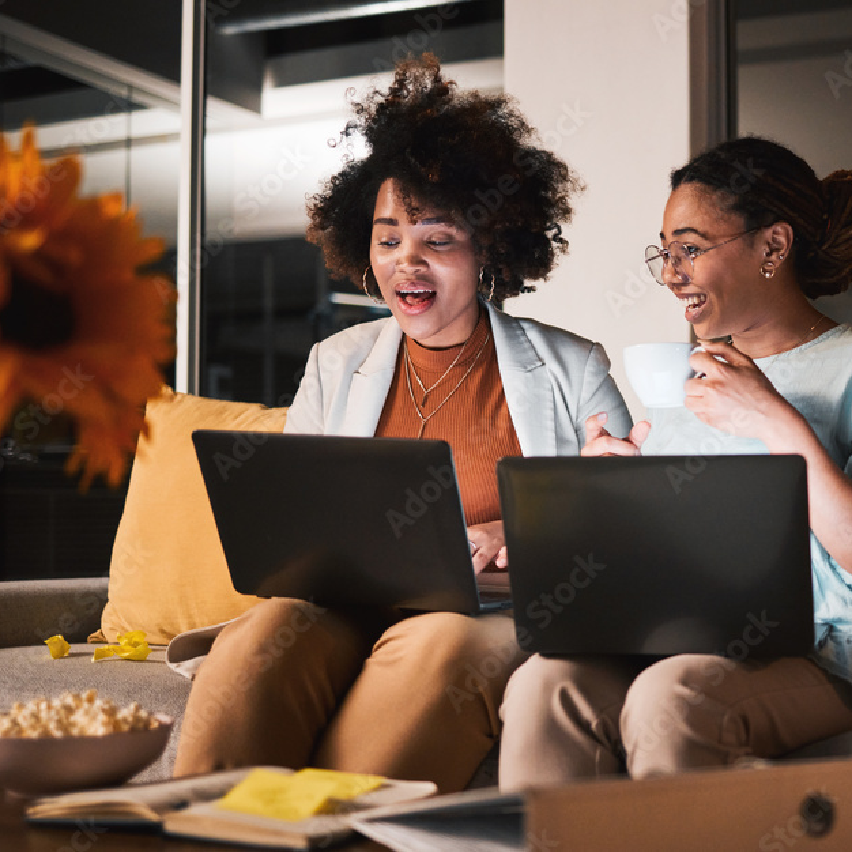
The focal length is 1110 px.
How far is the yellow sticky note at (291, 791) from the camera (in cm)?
99.9
